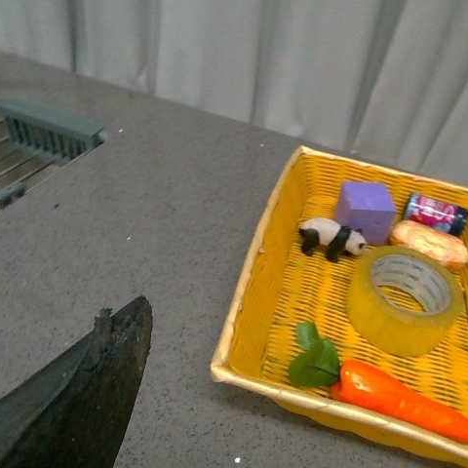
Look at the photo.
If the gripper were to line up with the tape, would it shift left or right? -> That's right.
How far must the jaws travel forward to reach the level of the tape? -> Something like 197 mm.
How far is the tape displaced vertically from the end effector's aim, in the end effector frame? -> Moving 189 mm down aligns it.
